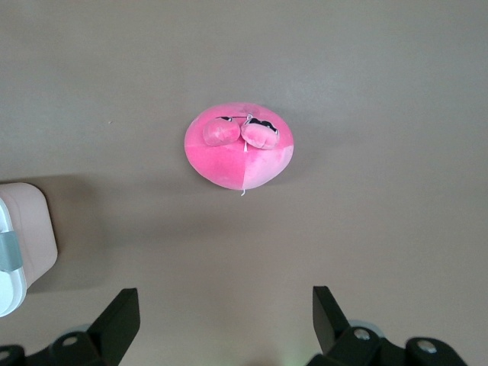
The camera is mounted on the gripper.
the plush width, estimated: 17.5 cm.
the plush distance from viewpoint: 43.8 cm.
